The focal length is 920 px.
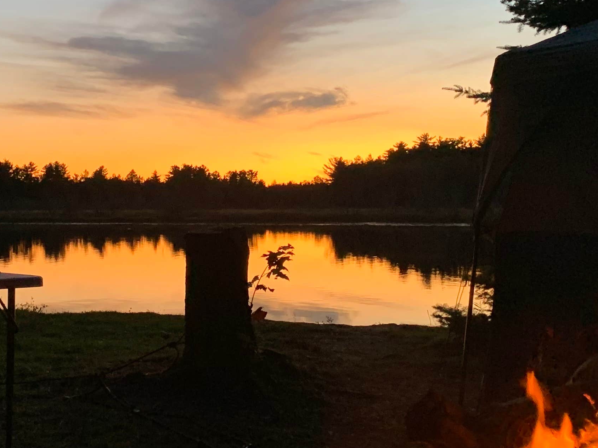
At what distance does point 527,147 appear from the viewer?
221 inches

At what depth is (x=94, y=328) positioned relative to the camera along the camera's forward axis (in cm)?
1106

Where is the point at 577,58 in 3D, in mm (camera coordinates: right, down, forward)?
(1378, -833, 4764)

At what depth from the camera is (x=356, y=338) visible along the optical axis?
35.2 ft

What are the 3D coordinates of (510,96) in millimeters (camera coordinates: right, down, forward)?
(1154, -710, 5249)

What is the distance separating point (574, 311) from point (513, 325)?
14.8 inches

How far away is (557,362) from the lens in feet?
17.3

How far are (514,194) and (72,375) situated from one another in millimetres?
3927

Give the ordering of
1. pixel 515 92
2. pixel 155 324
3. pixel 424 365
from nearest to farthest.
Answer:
1. pixel 515 92
2. pixel 424 365
3. pixel 155 324

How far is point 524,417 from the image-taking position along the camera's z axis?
102 inches

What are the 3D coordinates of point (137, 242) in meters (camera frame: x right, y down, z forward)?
(-7.81, 0.89, 44.16)

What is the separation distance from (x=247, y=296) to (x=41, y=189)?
179ft

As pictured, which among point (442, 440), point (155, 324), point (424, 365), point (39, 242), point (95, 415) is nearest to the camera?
point (442, 440)

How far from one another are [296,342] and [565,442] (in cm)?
735

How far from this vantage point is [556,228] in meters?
5.48

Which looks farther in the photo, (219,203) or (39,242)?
(219,203)

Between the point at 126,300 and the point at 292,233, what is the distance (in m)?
32.9

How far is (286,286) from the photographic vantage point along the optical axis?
2349 centimetres

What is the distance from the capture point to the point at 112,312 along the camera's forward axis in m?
13.1

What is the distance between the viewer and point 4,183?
58183 millimetres

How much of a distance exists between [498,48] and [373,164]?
52.0 metres

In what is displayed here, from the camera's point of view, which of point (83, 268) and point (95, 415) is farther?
point (83, 268)

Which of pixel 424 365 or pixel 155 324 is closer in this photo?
pixel 424 365
